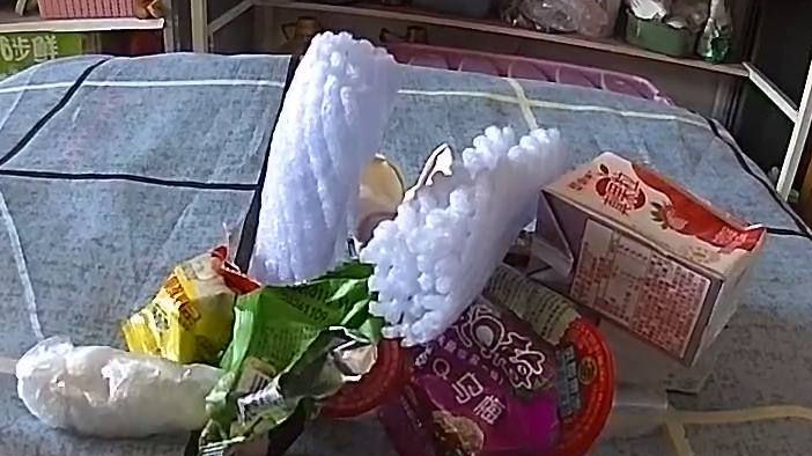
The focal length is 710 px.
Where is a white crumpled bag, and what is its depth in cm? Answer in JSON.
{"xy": [108, 390], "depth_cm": 21.0}
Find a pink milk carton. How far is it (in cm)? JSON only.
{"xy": [658, 255], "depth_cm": 19.9}
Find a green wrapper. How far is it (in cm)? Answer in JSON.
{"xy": [286, 365], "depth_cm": 19.7}
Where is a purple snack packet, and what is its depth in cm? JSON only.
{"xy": [477, 405], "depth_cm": 20.4}
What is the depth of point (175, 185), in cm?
36.2
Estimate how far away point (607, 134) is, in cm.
44.2
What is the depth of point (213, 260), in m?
0.253
